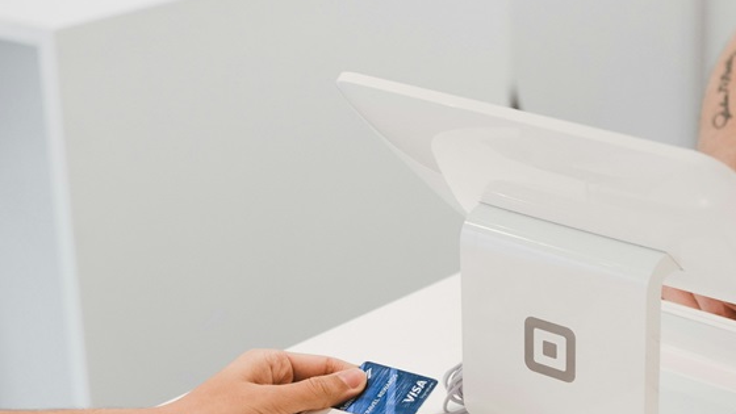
Where along the depth axis is the white cable seen at (451, 397), counting from the camera? Answer in a sentence. Answer: That's 1.33 metres.
Quick one: depth of the white tablet stand seen at (601, 279)? Answer in a sentence. Answer: The white tablet stand seen at (601, 279) sits about 1.22 metres away.
